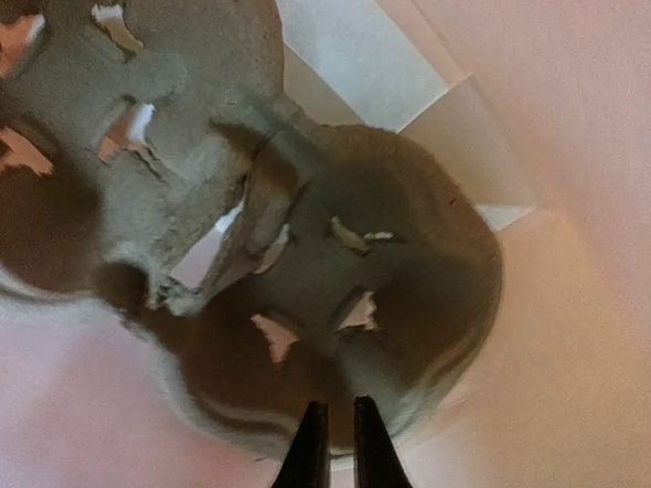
Figure out the distance from the fingertips to the pulp carrier seen at (x=331, y=267).
=> Approximately 1.9 in
